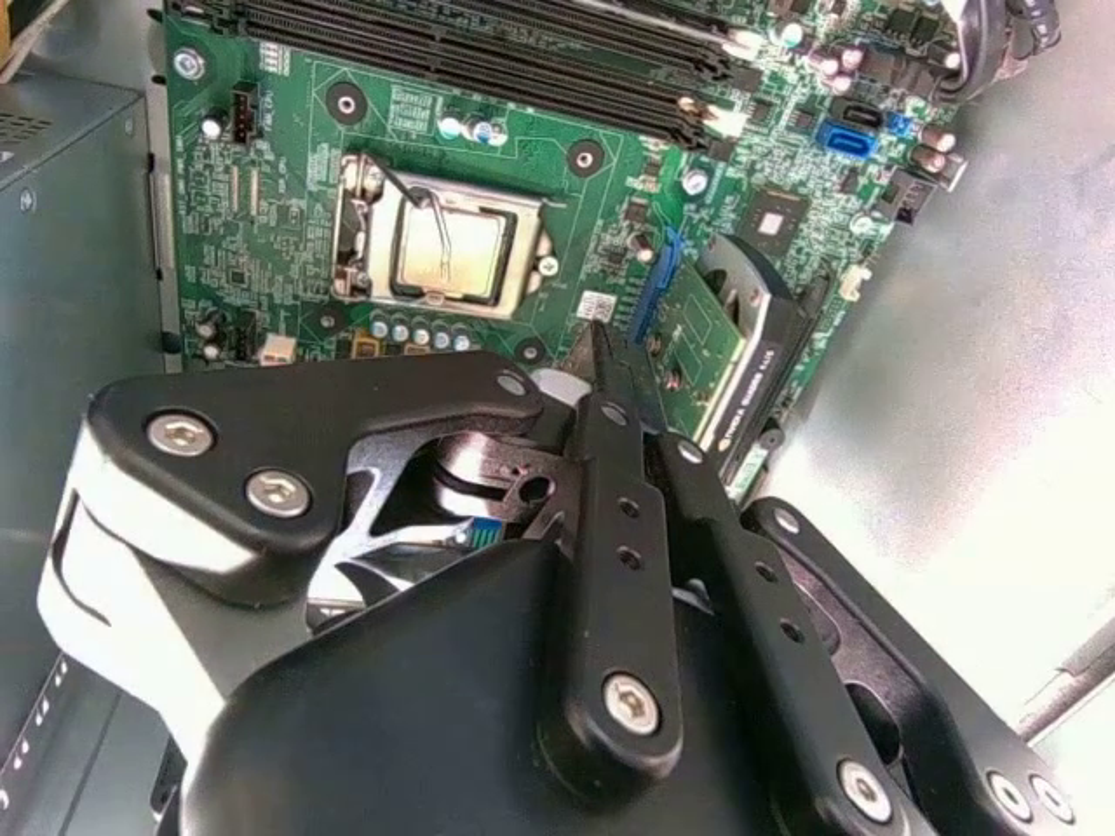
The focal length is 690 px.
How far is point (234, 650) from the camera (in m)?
0.07
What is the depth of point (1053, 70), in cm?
20.4
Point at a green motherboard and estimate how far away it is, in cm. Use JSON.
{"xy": [272, 117], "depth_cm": 20.5}
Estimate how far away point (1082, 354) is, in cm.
19.6
